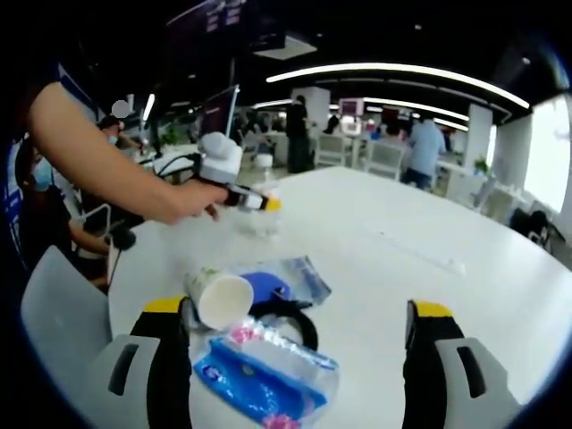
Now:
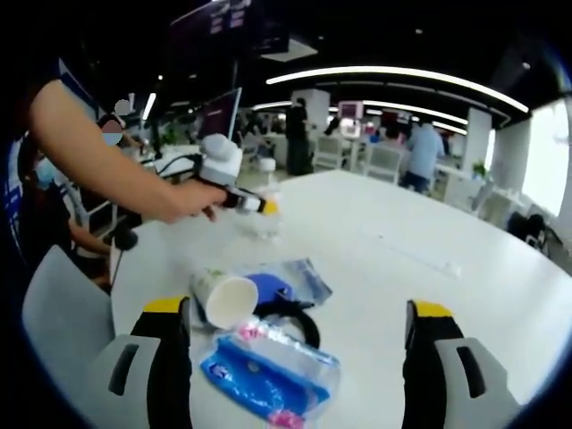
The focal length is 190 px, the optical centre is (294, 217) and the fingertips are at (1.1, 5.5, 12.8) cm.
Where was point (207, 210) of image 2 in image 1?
[210, 209]
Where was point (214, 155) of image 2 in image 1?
[213, 154]
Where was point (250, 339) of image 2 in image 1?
[245, 340]
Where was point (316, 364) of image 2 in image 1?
[313, 367]
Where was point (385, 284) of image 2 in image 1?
[386, 282]
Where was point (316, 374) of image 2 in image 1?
[313, 378]
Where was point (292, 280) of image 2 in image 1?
[290, 278]
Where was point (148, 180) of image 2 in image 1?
[148, 181]
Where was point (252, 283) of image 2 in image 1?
[247, 283]
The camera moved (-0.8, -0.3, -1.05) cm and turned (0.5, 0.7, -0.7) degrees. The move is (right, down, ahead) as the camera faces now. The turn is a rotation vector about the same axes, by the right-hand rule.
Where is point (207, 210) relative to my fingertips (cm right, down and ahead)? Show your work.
In image 1: (210, 209)
Lens distortion: small
Without the rotation = (210, 209) rotated by (-0.5, -0.7, 0.7) degrees = (207, 210)
Shift in x = 207 - 207 = 0 px, too small to triangulate
Depth by eye ≈ 31.9 cm
Right of the camera ≈ -15.8 cm
Down from the camera ≈ -1.2 cm
From the fingertips = (right, down, depth) - fingertips = (-15.8, -1.2, 31.9) - (1.1, 5.5, 12.8) = (-16.9, -6.7, 19.1) cm
Would closing now pinch that exact spot? no
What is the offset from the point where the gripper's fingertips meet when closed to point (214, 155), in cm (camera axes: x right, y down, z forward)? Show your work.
In image 1: (213, 154)
Lens distortion: small
Without the rotation = (213, 154) rotated by (-0.5, -0.7, 0.7) degrees = (211, 155)
Shift in x = 211 - 214 = -3 px, too small to triangulate
Depth by eye ≈ 25.8 cm
Right of the camera ≈ -12.2 cm
Down from the camera ≈ -9.3 cm
From the fingertips = (right, down, depth) - fingertips = (-12.2, -9.3, 25.8) - (1.1, 5.5, 12.8) = (-13.3, -14.8, 13.0) cm
Would closing now pinch that exact spot? no
